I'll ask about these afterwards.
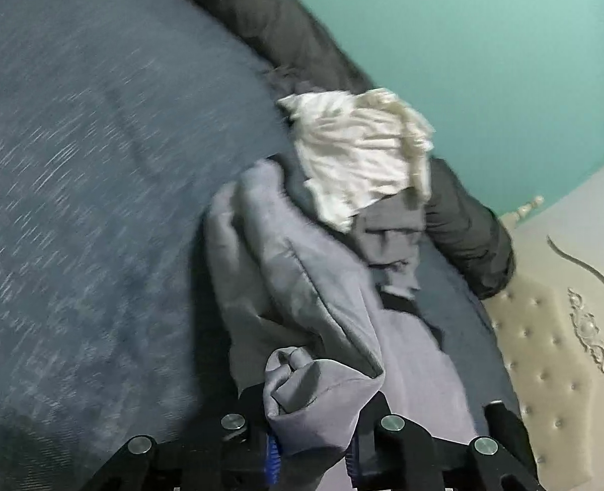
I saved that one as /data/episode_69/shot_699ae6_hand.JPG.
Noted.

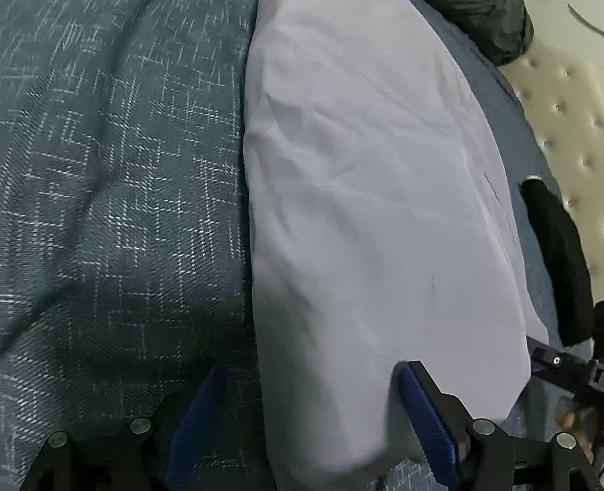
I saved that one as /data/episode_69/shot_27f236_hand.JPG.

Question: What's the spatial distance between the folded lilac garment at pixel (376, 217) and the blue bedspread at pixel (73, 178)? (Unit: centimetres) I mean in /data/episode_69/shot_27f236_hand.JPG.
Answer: 11.7 centimetres

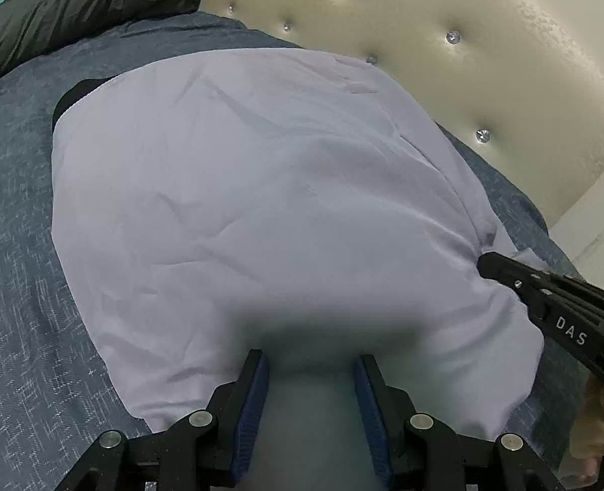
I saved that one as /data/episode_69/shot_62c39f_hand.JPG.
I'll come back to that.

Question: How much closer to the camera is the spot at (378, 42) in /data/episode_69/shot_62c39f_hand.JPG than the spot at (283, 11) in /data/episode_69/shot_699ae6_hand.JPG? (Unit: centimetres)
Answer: 29.0 centimetres

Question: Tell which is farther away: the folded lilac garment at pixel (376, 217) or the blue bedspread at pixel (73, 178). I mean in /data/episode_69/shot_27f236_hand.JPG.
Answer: the folded lilac garment

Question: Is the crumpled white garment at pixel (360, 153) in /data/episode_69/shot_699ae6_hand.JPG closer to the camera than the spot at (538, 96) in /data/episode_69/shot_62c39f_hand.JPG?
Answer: no

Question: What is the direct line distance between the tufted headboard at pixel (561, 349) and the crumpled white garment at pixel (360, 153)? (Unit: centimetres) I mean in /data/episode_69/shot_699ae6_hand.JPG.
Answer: 103.1 centimetres

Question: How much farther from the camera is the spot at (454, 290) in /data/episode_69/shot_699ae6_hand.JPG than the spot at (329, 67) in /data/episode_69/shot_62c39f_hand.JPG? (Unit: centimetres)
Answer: 77.0 centimetres

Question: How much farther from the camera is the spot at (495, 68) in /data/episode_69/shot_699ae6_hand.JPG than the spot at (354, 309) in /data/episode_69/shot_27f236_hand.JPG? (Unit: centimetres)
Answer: 81.7 centimetres

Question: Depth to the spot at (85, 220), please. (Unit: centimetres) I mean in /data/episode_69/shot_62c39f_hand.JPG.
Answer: 13.6 centimetres

